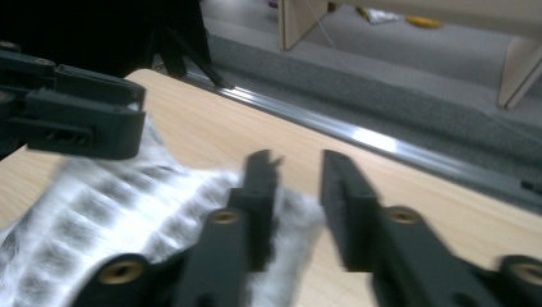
please estimate depth for the metal floor rail at pixel 398,143 118.1 cm
Distance between pixel 123,128 and the metal floor rail at pixel 398,143 please 122.2 cm
If I drew a straight line from pixel 138,40 to pixel 214,129, how long would it be? 111.6 cm
Estimate the distance from the camera to pixel 88,47. 109.2 cm
How far from the camera would you say pixel 214,129 is? 43.6 cm
